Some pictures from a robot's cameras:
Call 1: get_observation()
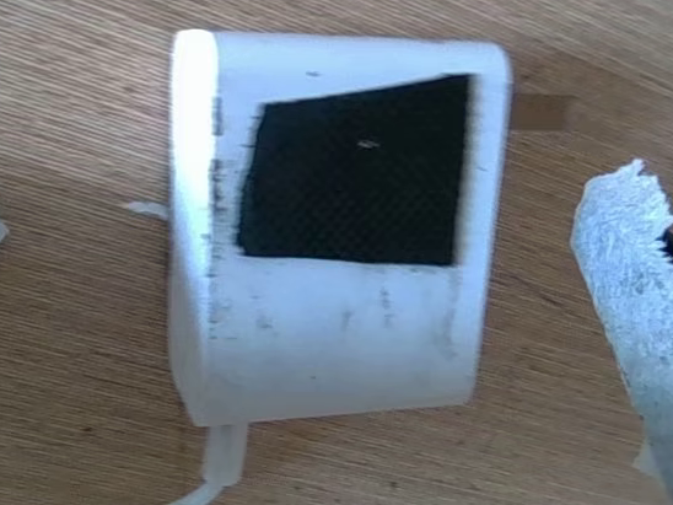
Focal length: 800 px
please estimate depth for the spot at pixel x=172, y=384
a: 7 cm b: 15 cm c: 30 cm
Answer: b: 15 cm
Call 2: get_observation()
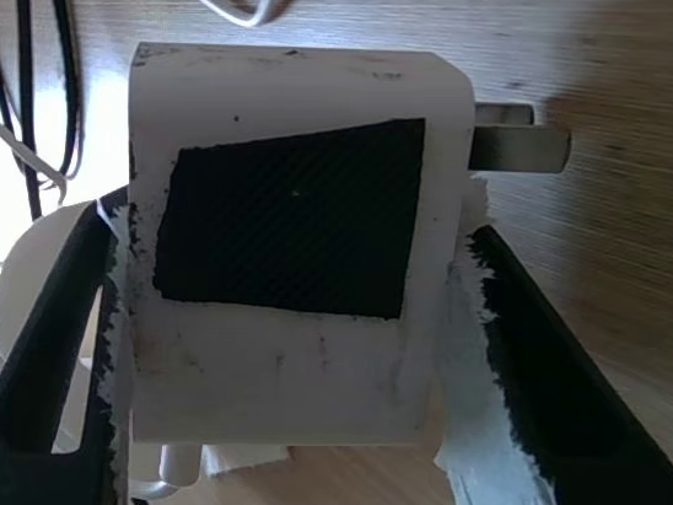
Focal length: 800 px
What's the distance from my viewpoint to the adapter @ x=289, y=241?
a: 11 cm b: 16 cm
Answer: a: 11 cm
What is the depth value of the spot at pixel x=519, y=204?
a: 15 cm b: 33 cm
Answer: a: 15 cm
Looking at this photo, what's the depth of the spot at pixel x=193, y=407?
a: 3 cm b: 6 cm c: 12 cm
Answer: c: 12 cm
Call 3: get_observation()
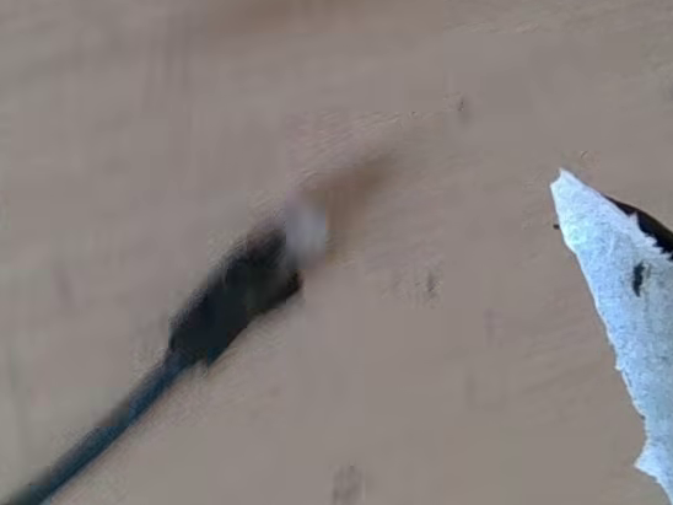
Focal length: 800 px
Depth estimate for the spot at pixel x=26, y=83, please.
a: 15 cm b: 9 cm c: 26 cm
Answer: a: 15 cm
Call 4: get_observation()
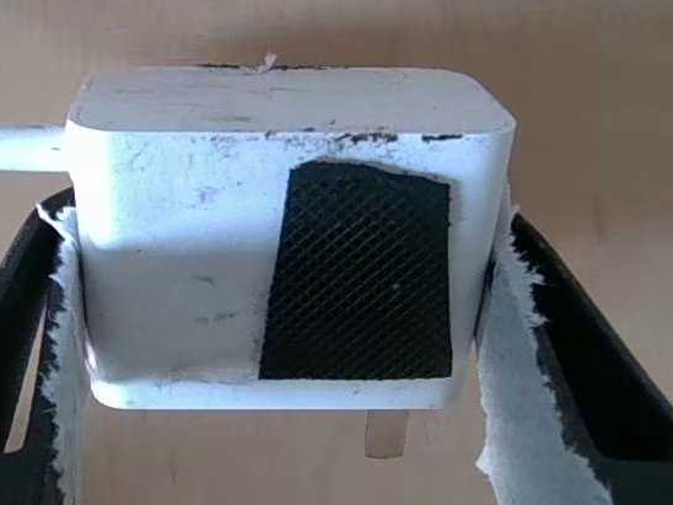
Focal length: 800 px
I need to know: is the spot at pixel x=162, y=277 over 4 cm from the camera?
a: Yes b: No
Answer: a: Yes
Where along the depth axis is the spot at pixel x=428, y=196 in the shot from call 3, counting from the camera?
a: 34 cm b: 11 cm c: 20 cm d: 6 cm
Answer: c: 20 cm
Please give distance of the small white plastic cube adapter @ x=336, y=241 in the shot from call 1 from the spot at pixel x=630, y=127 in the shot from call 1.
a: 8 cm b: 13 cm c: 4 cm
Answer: a: 8 cm
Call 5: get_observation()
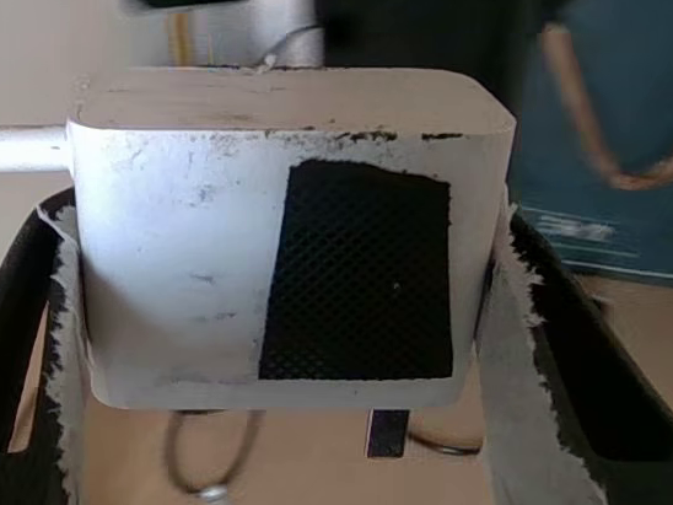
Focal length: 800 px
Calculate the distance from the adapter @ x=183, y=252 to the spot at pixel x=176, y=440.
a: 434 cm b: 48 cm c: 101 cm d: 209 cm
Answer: b: 48 cm
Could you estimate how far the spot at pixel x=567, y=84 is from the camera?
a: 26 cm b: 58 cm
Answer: b: 58 cm
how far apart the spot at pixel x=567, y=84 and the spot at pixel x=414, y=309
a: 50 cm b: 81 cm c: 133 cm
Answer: a: 50 cm
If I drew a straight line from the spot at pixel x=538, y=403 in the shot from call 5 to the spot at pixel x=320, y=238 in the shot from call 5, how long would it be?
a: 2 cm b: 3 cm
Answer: b: 3 cm
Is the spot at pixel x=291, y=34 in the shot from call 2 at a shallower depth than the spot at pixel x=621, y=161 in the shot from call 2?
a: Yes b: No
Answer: b: No
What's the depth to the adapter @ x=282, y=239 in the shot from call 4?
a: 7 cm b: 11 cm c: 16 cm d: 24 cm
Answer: b: 11 cm
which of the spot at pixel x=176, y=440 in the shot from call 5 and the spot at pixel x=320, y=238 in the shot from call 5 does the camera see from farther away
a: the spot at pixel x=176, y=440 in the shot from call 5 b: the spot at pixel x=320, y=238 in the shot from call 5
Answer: a: the spot at pixel x=176, y=440 in the shot from call 5
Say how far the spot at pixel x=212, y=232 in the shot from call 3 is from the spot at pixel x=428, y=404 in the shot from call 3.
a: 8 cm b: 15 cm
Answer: a: 8 cm
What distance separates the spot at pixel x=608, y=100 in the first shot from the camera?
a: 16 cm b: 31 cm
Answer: a: 16 cm
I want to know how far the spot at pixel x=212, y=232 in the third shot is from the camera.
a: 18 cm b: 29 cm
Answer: a: 18 cm
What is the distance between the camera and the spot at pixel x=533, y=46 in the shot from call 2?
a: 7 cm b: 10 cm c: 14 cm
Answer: c: 14 cm
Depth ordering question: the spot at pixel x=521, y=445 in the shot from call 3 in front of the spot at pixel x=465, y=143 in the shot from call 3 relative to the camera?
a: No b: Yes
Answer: a: No
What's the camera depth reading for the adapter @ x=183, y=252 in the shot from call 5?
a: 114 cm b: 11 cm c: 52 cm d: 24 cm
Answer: b: 11 cm
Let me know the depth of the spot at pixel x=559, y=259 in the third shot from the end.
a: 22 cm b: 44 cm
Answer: a: 22 cm
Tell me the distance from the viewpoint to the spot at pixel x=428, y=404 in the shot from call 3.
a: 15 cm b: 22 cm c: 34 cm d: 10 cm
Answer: b: 22 cm
